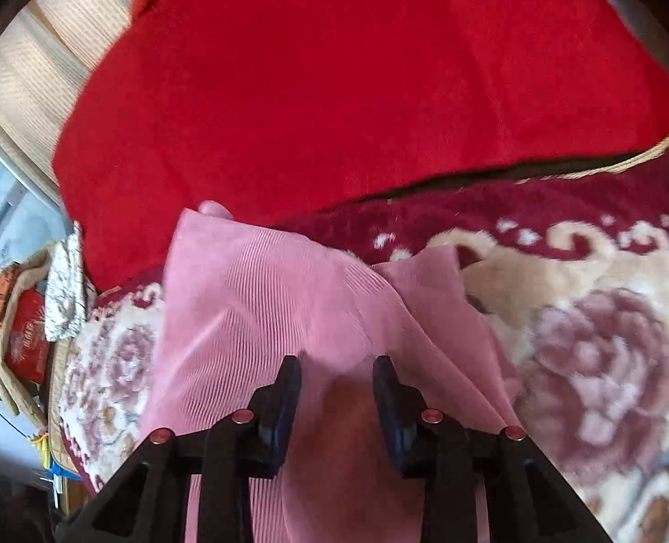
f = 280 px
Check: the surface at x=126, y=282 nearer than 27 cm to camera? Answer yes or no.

No.

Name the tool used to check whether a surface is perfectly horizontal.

A spirit level

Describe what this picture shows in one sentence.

Black gripper jaws reach over pink ribbed cloth lying on a floral-patterned plush covering, with a large red fabric item behind it and some clutter at the left.

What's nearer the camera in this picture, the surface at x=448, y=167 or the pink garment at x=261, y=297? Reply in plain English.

That's the pink garment at x=261, y=297.

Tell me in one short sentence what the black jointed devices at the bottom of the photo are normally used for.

They are normally used for grasping and moving objects.

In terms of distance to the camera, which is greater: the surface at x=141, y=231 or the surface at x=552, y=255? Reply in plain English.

Looks like the surface at x=141, y=231.

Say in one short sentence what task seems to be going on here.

A pair of black grippers seems to be handling a piece of pink ribbed fabric, perhaps to fold or move it.

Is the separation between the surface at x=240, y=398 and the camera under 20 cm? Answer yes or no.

Yes.

